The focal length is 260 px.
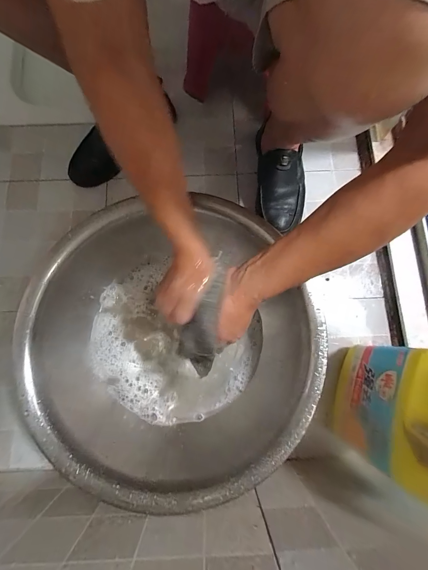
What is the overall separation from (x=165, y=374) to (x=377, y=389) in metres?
0.36

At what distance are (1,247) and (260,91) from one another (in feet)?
2.21

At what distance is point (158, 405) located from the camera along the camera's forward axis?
0.50 metres

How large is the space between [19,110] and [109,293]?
56.9 centimetres

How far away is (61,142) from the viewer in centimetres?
63.8

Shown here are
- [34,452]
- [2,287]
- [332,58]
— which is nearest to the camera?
[332,58]

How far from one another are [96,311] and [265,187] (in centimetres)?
42.0

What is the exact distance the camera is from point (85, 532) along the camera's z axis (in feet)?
1.07

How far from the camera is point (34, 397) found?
0.38 meters

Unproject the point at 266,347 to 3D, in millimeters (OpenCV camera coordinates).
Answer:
(102, 122, 515)

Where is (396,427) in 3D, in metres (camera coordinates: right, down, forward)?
(0.231, 0.182, 0.339)

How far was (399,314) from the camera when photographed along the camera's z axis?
1.746 feet

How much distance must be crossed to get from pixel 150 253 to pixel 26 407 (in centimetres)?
32.1

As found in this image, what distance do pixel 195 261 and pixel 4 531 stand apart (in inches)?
16.49

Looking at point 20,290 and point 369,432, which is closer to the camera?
point 369,432

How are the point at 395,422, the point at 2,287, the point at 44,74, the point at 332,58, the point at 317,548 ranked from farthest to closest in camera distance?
1. the point at 44,74
2. the point at 2,287
3. the point at 395,422
4. the point at 317,548
5. the point at 332,58

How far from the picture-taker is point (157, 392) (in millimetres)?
504

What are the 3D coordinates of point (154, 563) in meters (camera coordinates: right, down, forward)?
(-0.063, 0.291, 0.276)

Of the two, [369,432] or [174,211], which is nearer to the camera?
[174,211]

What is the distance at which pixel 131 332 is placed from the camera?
524 millimetres

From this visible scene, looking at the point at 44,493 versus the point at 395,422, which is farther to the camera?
the point at 44,493

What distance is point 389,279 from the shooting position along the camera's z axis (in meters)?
0.55

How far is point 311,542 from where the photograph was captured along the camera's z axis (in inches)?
11.99
